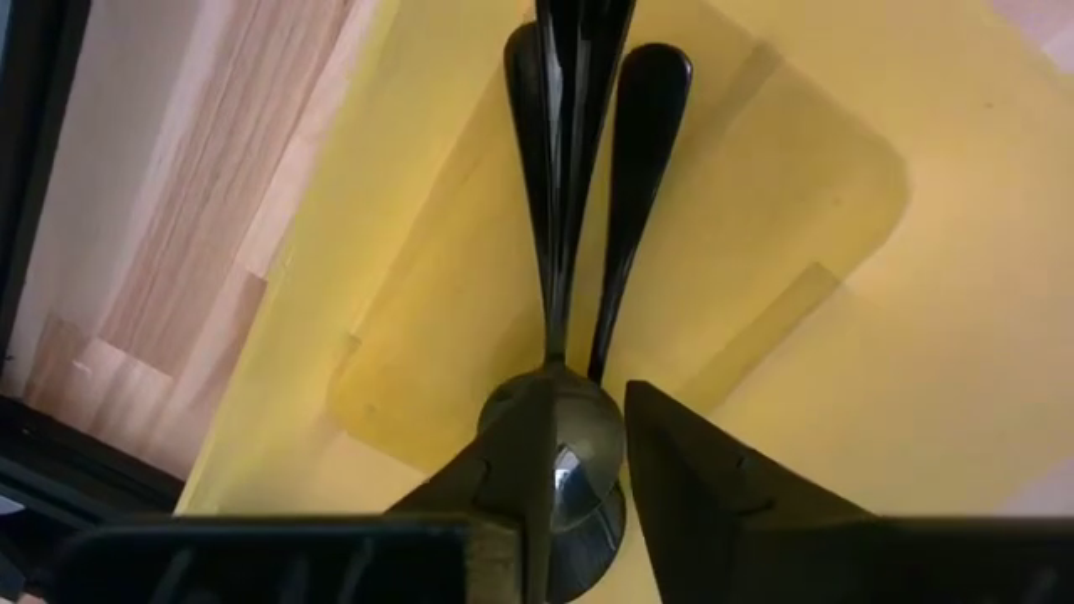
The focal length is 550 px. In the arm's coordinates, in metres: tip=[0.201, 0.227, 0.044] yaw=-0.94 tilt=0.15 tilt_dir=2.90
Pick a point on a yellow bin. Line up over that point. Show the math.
Yellow bin: at (848, 316)
Where the gripper would land: (597, 304)
Offset right in the image: about 0.072 m
Offset up in the image: about -0.005 m
Image right, in the arm's axes = (cos(yaw), sin(yaw)) = (cos(-0.94), sin(-0.94)) = (0.590, -0.808)
Image up, in the arm's axes = (-sin(yaw), cos(yaw)) = (0.808, 0.590)
Move = offset right * image right + offset up * image up = 0.072 * (0.590, -0.808) + (-0.005) * (0.808, 0.590) = (0.038, -0.061) m
Target = tip + move = (0.201, 0.227) + (0.038, -0.061) = (0.239, 0.166) m
Distance to move = sqrt(0.038^2 + (-0.061)^2) = 0.072 m
Lined up to begin with (within 0.02 m)? 0.072 >= 0.02, so no
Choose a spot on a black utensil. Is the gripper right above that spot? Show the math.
Black utensil: at (658, 69)
Where the gripper would land: (597, 304)
Offset right in the image: about 0.013 m
Offset up in the image: about 0.060 m
Image right, in the arm's axes = (cos(yaw), sin(yaw)) = (cos(-0.94), sin(-0.94)) = (0.590, -0.808)
Image up, in the arm's axes = (-sin(yaw), cos(yaw)) = (0.808, 0.590)
Move = offset right * image right + offset up * image up = 0.013 * (0.590, -0.808) + 0.060 * (0.808, 0.590) = (0.056, 0.025) m
Target = tip + move = (0.201, 0.227) + (0.056, 0.025) = (0.257, 0.252) m
Distance to move = sqrt(0.056^2 + 0.025^2) = 0.061 m
Lined up (within 0.02 m)? 0.061 >= 0.02, so no
